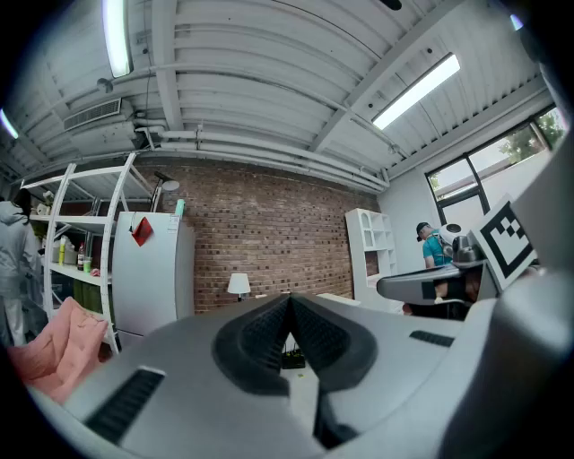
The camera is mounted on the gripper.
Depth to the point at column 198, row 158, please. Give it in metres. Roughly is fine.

About 1.4 metres.

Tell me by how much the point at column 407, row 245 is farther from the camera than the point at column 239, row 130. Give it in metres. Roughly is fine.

It's 0.6 metres farther away.

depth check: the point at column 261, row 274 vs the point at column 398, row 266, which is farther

The point at column 398, row 266.

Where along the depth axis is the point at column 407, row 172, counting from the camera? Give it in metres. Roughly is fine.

I'd estimate 2.0 metres.

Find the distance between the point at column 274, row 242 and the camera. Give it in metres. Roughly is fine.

Somewhere near 1.6 metres.

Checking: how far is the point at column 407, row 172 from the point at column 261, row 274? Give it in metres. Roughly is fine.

It's about 3.2 metres.

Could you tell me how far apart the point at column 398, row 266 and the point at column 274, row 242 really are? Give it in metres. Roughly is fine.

Straight line: 2.4 metres.

